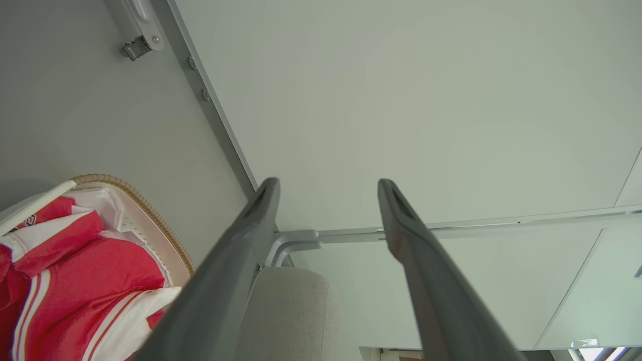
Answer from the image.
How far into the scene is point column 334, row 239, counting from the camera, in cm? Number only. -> 97.4
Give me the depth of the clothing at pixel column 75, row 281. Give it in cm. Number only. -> 28.9
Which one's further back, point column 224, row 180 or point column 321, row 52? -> point column 224, row 180
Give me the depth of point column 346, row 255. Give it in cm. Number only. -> 102.4
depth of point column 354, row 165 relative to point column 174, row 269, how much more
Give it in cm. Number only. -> 32.1
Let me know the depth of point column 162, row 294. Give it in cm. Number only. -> 37.6
